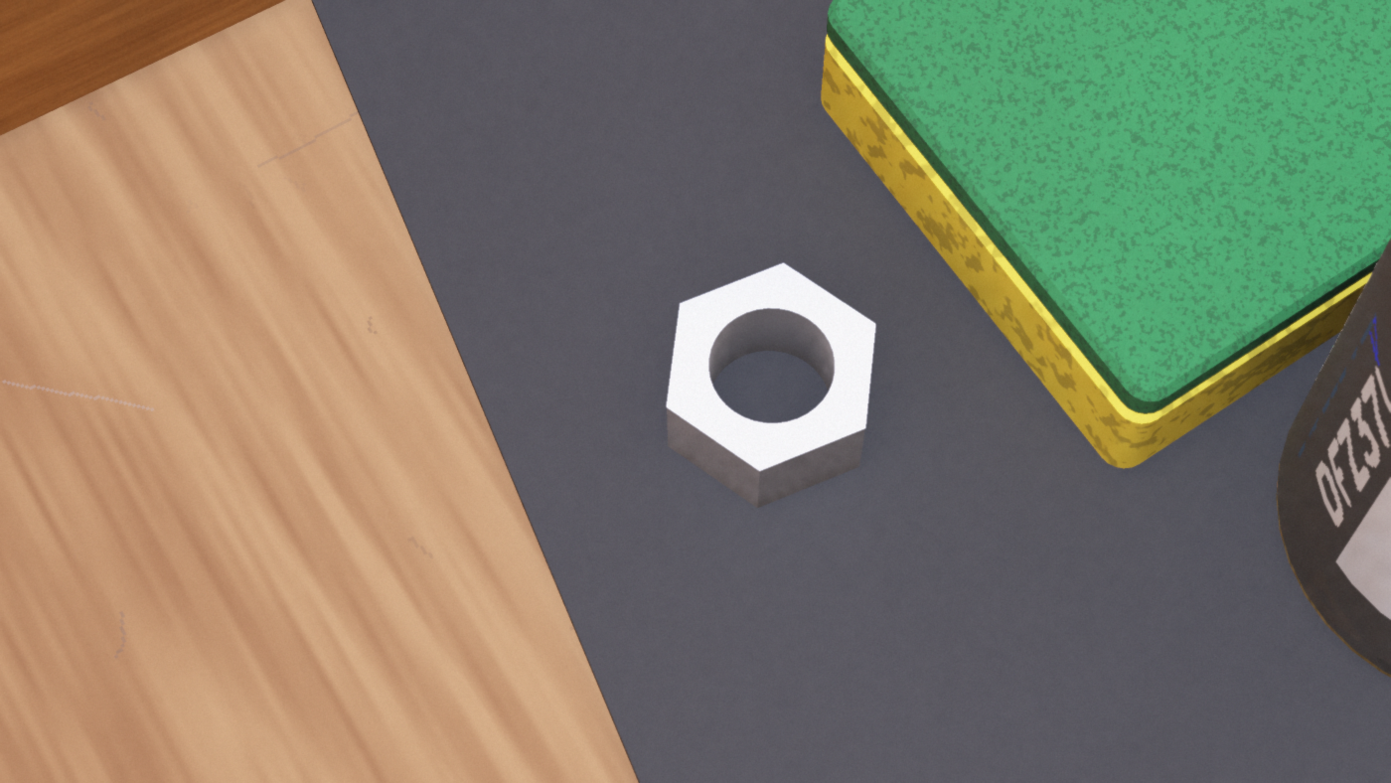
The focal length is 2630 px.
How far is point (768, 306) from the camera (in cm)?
34.4
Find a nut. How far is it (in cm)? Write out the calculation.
Location: (783, 327)
Opposite edges: (756, 506), (782, 264)
Span in pixels = sqrt((782 - 756)^2 + (506 - 264)^2) = 243 px
True span ≈ 3.2 cm
Depth = focal length * true span / span in pixels = 2630 * 3.2 / 243 = 34.6 cm
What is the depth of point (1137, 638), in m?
0.340
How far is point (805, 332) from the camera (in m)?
0.347
